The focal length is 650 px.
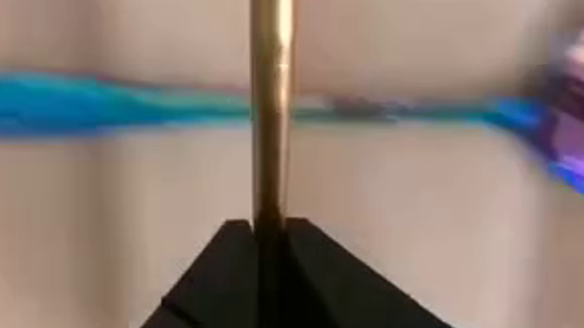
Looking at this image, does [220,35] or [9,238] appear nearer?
[220,35]

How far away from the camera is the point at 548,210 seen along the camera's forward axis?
13.8 centimetres

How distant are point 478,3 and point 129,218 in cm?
8.9

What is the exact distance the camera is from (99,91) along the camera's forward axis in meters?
0.145

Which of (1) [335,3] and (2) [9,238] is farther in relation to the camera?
(2) [9,238]

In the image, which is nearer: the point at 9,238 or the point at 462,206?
the point at 462,206

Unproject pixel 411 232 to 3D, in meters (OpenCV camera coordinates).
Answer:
(0.025, 0.014, 0.144)

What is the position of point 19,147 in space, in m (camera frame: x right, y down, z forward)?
(-0.067, -0.004, 0.153)

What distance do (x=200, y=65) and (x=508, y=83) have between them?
0.203 feet

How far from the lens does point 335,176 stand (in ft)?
0.468

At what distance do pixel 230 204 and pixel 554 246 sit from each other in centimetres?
6.7

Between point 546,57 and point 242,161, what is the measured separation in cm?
6.4

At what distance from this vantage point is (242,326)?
0.069 metres

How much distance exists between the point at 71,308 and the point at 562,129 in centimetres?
12.1

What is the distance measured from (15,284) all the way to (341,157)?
0.092 m

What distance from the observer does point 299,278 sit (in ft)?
0.280

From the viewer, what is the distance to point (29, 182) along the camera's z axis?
0.155 metres

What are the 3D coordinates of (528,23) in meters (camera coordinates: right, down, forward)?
(0.044, -0.027, 0.128)

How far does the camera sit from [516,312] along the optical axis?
0.145 meters

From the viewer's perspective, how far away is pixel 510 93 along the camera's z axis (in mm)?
132

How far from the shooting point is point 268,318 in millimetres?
94
